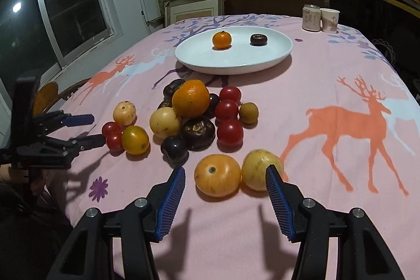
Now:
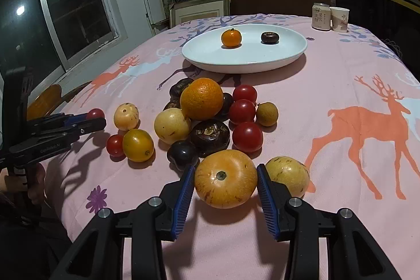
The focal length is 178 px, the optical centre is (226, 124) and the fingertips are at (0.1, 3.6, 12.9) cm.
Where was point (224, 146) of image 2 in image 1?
[210, 140]
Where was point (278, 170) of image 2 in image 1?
[258, 159]
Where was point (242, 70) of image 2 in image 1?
[229, 71]
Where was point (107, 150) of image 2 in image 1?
[107, 145]
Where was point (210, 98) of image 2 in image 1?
[197, 99]
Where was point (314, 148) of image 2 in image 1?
[289, 143]
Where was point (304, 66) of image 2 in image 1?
[289, 67]
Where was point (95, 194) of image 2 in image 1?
[97, 184]
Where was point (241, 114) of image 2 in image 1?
[225, 112]
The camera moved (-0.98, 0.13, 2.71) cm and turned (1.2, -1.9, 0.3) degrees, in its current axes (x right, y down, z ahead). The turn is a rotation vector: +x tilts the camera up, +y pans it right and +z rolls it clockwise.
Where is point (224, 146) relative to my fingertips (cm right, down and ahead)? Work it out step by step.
In image 1: (210, 140)
Lens distortion: small
With the camera's turn undone = (210, 140) rotated by (-1.2, 1.9, -0.3) degrees = (216, 144)
Disparity in x = 216 − 224 = -8 px, too small to triangulate
Depth ≈ 17.7 cm
Right of the camera = (x − centre x) × depth / focal length = (224 − 226) × 17.7 / 178 = -0.2 cm
Down from the camera = (y − centre y) × depth / focal length = (146 − 124) × 17.7 / 178 = 2.2 cm
Offset = (right, down, depth) − fingertips = (-0.2, 2.2, 17.7) − (0.1, 3.6, 12.9) = (-0.3, -1.4, 4.8) cm
Between the fingers? no
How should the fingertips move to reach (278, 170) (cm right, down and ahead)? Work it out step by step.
In image 1: (258, 159)
Lens distortion: too large to triangulate
Depth ≈ 12.0 cm
Right of the camera ≈ 3.7 cm
Down from the camera ≈ 3.3 cm
Offset = (right, down, depth) − fingertips = (3.7, 3.3, 12.0) − (0.1, 3.6, 12.9) = (3.6, -0.3, -0.9) cm
Between the fingers? maybe
